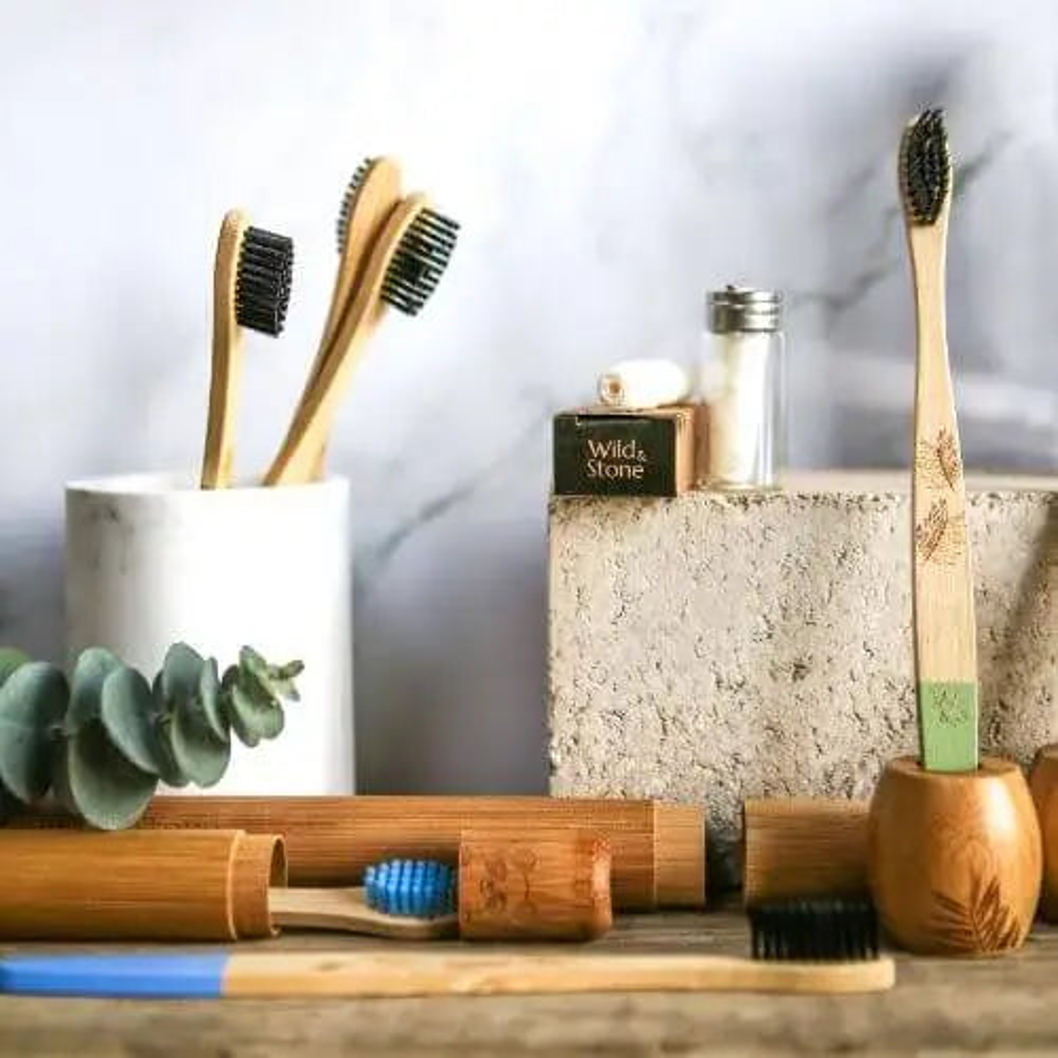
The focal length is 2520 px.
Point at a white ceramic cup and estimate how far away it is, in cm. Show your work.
Pixel: (223, 602)
Opposite edges: (96, 479), (350, 720)
Span in pixels = sqrt((350 - 96)**2 + (720 - 479)**2) = 350 px
Actual span ~ 9.6 cm
Depth = focal length * actual span / span in pixels = 2520 * 9.6 / 350 = 69.1 cm
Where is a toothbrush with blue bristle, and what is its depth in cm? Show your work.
Pixel: (377, 902)
Opposite edges: (269, 910), (453, 898)
Span in pixels = sqrt((453 - 269)**2 + (910 - 898)**2) = 184 px
Actual span ~ 4.7 cm
Depth = focal length * actual span / span in pixels = 2520 * 4.7 / 184 = 64.4 cm
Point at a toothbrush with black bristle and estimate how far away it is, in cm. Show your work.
Pixel: (938, 472)
Opposite edges: (925, 111), (951, 771)
Span in pixels = sqrt((951 - 925)**2 + (771 - 111)**2) = 661 px
Actual span ~ 16.7 cm
Depth = focal length * actual span / span in pixels = 2520 * 16.7 / 661 = 63.7 cm
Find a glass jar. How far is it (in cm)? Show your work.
Pixel: (743, 390)
Opposite edges: (739, 487), (745, 288)
Span in pixels = sqrt((745 - 739)**2 + (487 - 288)**2) = 199 px
Actual span ~ 5.5 cm
Depth = focal length * actual span / span in pixels = 2520 * 5.5 / 199 = 69.6 cm
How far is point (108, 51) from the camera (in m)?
0.759
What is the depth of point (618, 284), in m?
0.754
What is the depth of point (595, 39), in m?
0.747
